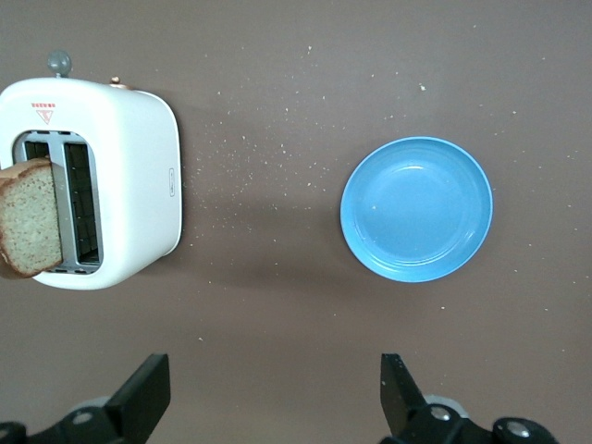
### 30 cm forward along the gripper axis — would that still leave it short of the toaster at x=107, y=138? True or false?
false

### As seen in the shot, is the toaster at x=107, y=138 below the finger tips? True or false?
False.

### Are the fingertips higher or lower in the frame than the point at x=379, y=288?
In the frame, the fingertips appear lower than the point at x=379, y=288.

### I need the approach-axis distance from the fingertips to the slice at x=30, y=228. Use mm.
177 mm ahead.

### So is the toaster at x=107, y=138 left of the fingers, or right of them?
Left, no doubt.

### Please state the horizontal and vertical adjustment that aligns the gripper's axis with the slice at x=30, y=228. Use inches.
It's 9.7 in left and 1.7 in up.

